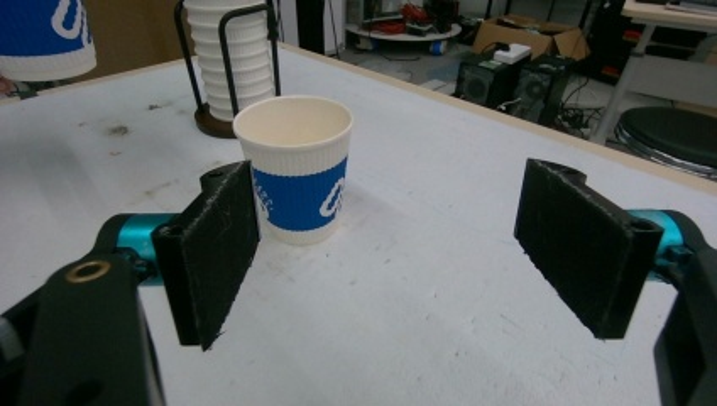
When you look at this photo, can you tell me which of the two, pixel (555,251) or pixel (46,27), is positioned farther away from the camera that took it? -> pixel (46,27)
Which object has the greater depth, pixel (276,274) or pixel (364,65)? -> pixel (364,65)
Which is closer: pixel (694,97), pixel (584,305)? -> pixel (584,305)
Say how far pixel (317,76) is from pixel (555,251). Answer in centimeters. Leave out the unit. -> 53.3
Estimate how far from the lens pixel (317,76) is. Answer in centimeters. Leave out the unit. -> 57.0
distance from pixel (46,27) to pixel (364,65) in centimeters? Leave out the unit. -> 268.7
